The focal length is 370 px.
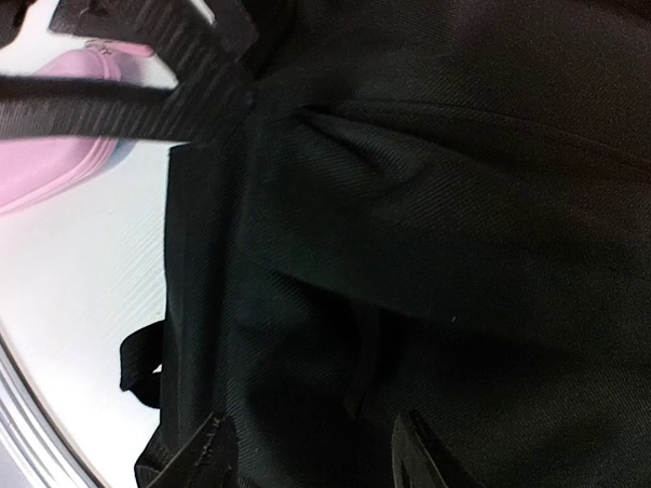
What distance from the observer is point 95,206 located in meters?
0.232

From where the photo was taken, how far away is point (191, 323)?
13.3cm

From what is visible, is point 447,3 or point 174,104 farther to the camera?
point 447,3

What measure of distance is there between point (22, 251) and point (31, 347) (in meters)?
0.084

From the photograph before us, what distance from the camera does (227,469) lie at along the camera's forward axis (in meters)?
0.091

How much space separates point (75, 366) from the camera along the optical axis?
24.0 centimetres

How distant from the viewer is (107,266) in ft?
0.763

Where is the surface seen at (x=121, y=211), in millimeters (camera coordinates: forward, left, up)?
(230, 141, 23)

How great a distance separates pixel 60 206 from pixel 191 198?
180 millimetres

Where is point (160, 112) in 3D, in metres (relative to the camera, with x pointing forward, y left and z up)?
(0.065, 0.032, 0.026)

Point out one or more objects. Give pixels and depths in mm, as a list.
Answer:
- black strap [121,99]: 60 mm
- pink case [45,175]: 190 mm

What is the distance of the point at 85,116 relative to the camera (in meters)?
0.058

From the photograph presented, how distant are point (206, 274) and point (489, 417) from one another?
0.359 ft

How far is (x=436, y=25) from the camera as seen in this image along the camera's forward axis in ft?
0.386

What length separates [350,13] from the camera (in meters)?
0.139

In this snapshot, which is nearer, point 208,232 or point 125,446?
point 208,232

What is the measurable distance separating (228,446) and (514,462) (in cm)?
9.0

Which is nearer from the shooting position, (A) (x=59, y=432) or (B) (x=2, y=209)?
(B) (x=2, y=209)
